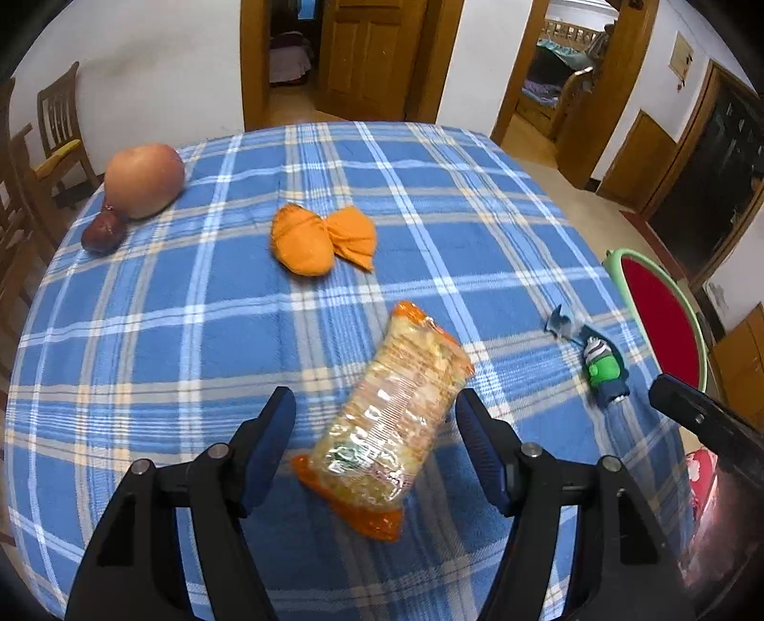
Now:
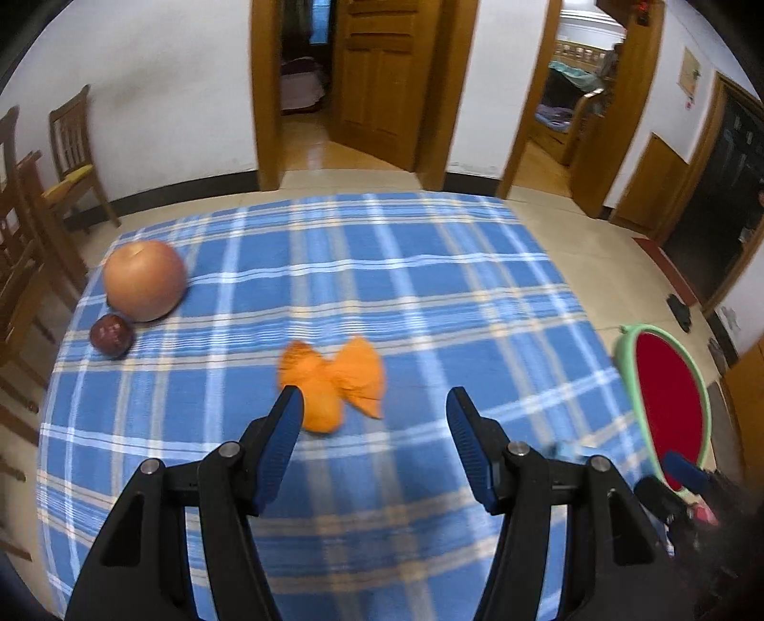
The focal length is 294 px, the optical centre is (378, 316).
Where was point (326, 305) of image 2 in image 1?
[318, 190]
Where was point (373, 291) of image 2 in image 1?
[363, 182]
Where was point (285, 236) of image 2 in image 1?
[280, 148]
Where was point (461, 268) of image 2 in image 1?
[448, 172]
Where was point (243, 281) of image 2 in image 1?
[239, 179]
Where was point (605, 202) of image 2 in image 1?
[592, 174]
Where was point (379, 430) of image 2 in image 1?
[370, 283]
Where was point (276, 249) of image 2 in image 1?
[271, 156]
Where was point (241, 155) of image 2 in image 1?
[229, 122]
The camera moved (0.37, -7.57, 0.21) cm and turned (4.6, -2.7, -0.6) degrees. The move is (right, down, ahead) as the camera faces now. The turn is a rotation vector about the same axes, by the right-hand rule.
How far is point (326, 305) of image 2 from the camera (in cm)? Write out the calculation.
Match in image 1: (318, 190)
Lens distortion: too large to triangulate
Depth ≈ 22.7 cm
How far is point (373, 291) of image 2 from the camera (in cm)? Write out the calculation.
Match in image 1: (363, 182)
Lens distortion: too large to triangulate
Depth ≈ 23.9 cm
